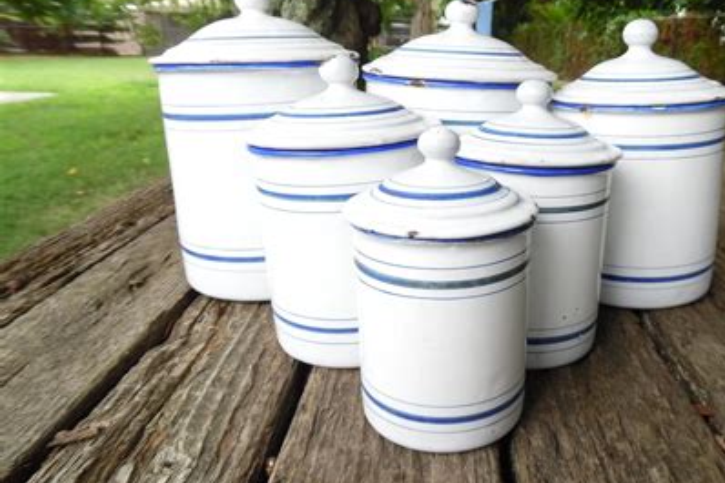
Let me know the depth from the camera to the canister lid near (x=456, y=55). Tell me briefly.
54.5 cm from the camera.
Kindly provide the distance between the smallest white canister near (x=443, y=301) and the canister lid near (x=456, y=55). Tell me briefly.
Roughly 21.3 cm in a straight line.
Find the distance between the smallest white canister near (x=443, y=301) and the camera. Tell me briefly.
38.6 cm, roughly.
